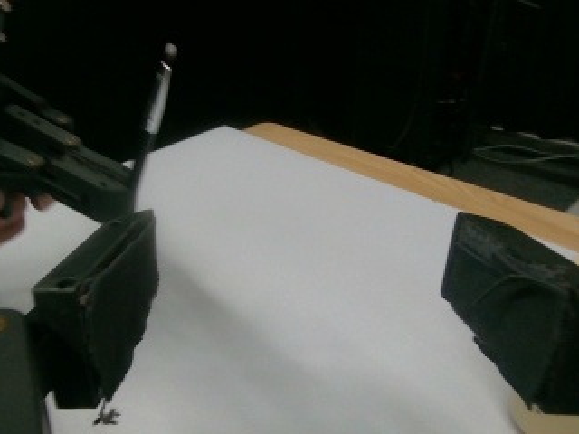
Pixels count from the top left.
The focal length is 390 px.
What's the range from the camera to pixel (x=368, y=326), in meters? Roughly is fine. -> The estimated depth of pixel (x=368, y=326) from the camera is 0.30 meters.
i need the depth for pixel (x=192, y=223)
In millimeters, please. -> Pixel (x=192, y=223) appears at a camera distance of 437 millimeters.
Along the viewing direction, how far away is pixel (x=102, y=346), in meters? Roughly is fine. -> The distance between the lens and pixel (x=102, y=346) is 0.07 meters.
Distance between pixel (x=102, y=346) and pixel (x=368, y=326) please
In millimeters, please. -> The direct distance between pixel (x=102, y=346) and pixel (x=368, y=326) works out to 262 millimeters.
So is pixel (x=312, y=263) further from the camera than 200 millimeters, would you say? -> yes
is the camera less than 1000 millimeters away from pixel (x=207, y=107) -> no
